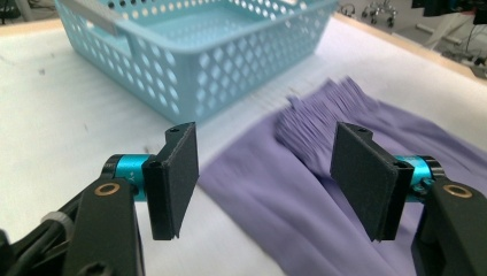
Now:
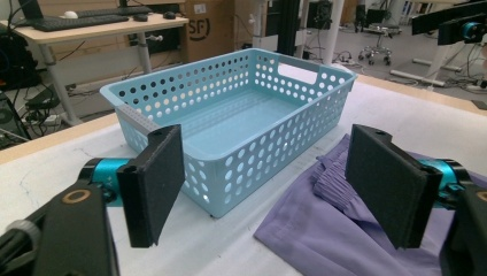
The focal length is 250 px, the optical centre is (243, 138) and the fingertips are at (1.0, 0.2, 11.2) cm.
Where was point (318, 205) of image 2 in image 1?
[277, 151]
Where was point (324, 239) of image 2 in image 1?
[275, 192]
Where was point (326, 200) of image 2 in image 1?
[288, 147]
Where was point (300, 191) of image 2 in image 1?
[259, 133]
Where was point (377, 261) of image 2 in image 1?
[330, 223]
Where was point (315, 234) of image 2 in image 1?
[266, 184]
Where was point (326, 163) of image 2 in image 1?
[297, 106]
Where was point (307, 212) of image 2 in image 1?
[262, 158]
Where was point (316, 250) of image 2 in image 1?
[263, 203]
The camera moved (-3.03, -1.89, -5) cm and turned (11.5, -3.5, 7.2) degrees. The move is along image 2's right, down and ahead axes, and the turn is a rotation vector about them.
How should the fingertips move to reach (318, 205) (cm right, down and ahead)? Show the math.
Same point in image 1: (277, 151)
Lens distortion: small
Corrected for the turn = (277, 151) rotated by (-11.5, 3.5, -7.2) degrees = (299, 197)
Shift in x = 299 − 318 = -19 px
Pixels from centre = 299 − 243 = 56 px
Depth = (focal length × move right − pixels from centre × move ahead) / shift = (250 × (-3.03) − 56 × (-5)) / (-19) = (-757.5 − (-280)) / (-19) = -477.5 / (-19) = 25.1 cm
Right of the camera = (x − centre x) × depth / focal length = (318 − 243) × 25.1 / 250 = 7.5 cm
Down from the camera = (y − centre y) × depth / focal length = (205 − 138) × 25.1 / 250 = 6.7 cm
From the fingertips = (right, down, depth) − fingertips = (7.5, 6.7, 25.1) − (1.0, 0.2, 11.2) = (6.5, 6.5, 13.9) cm
Between the fingers? no
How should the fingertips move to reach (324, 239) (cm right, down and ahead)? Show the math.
Same point in image 1: (275, 192)
Lens distortion: small
Corrected for the turn = (275, 192) rotated by (-11.5, 3.5, -7.2) degrees = (304, 243)
Shift in x = 304 − 324 = -20 px
Pixels from centre = 304 − 243 = 61 px
Depth = (focal length × move right − pixels from centre × move ahead) / shift = (250 × (-3.03) − 61 × (-5)) / (-20) = (-757.5 − (-305)) / (-20) = -452.5 / (-20) = 22.6 cm
Right of the camera = (x − centre x) × depth / focal length = (324 − 243) × 22.6 / 250 = 7.3 cm
Down from the camera = (y − centre y) × depth / focal length = (239 − 138) × 22.6 / 250 = 9.1 cm
From the fingertips = (right, down, depth) − fingertips = (7.3, 9.1, 22.6) − (1.0, 0.2, 11.2) = (6.3, 8.9, 11.4) cm
Between the fingers? no
